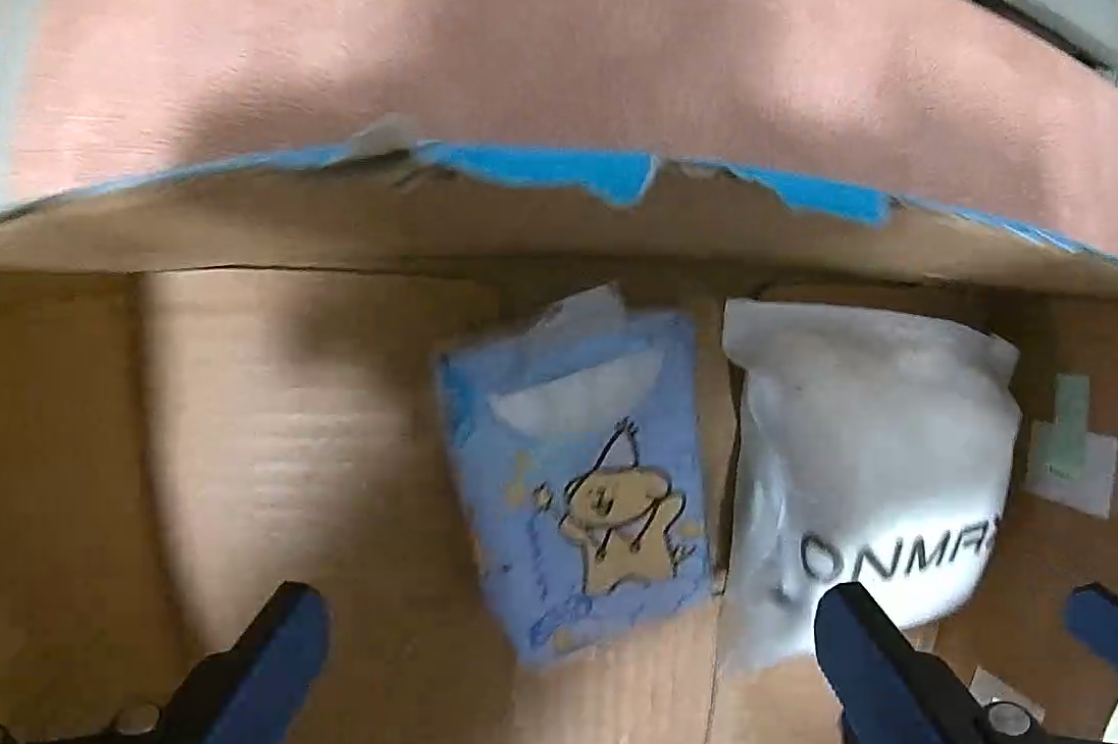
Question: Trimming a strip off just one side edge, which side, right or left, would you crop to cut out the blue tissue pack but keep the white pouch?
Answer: Left

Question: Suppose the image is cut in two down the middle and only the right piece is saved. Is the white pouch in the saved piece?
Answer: Yes

